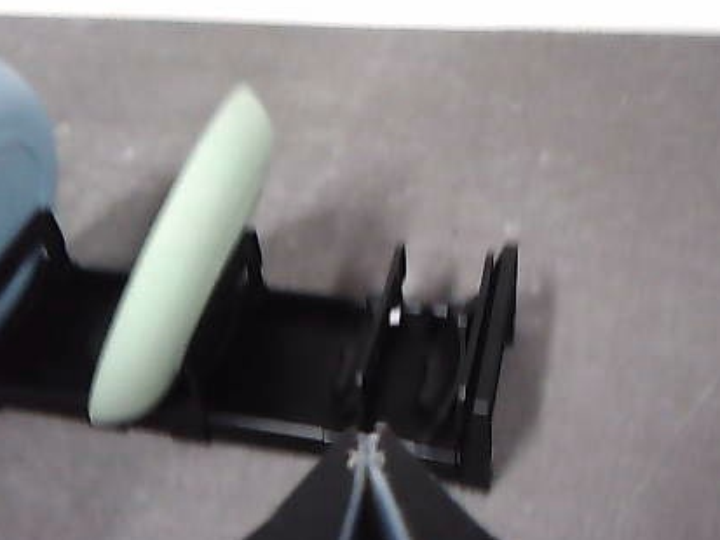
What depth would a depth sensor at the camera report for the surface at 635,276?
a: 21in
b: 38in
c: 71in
a: 21in
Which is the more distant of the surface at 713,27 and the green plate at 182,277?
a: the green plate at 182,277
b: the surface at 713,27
b: the surface at 713,27
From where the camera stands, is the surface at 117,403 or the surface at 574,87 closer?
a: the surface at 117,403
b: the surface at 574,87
a: the surface at 117,403
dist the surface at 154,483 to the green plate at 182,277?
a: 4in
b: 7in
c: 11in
b: 7in
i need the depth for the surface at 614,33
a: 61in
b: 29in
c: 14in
b: 29in
